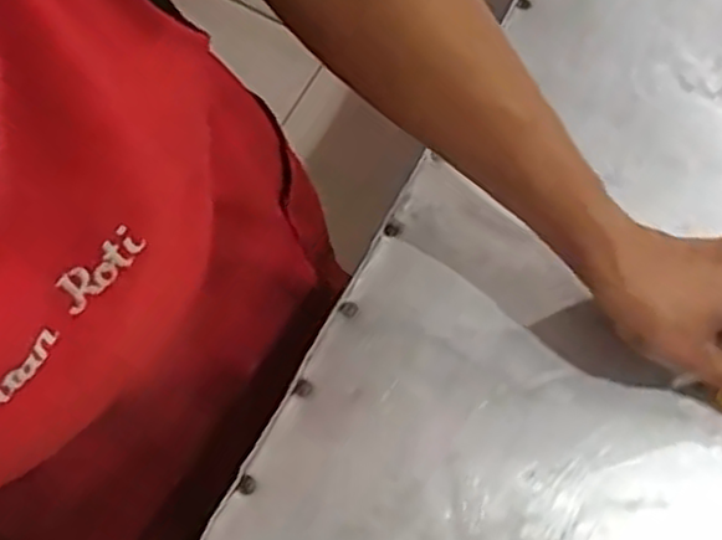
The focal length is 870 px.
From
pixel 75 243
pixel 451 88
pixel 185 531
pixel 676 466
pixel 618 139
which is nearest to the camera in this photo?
pixel 75 243

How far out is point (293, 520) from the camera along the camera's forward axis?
54.4 centimetres

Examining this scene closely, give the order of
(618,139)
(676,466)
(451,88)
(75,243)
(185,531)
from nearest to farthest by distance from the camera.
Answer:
(75,243), (451,88), (676,466), (618,139), (185,531)

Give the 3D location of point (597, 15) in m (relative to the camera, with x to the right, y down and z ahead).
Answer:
(0.177, -0.190, 0.641)

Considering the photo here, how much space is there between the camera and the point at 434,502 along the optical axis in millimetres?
535

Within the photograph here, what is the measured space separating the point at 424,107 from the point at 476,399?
204mm

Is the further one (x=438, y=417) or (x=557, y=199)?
(x=438, y=417)

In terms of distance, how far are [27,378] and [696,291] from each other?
1.119 ft

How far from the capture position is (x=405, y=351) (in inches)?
22.30

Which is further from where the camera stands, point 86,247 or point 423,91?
point 423,91

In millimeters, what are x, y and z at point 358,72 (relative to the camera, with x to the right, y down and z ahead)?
(0, -102, 456)

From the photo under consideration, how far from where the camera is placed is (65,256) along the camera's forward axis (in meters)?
0.323

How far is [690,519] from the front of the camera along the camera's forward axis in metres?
0.522

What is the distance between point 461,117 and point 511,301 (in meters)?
0.177

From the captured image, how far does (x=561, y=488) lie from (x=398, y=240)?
196 mm

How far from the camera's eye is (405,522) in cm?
53.3

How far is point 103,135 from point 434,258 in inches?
12.60

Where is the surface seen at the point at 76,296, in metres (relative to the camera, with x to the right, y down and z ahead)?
(-0.108, 0.010, 0.347)

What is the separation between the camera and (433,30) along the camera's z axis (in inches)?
16.25

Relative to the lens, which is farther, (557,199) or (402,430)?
(402,430)

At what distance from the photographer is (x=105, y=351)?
15.56 inches

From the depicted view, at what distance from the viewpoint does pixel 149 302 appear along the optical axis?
403 mm

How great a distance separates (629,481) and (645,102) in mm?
273
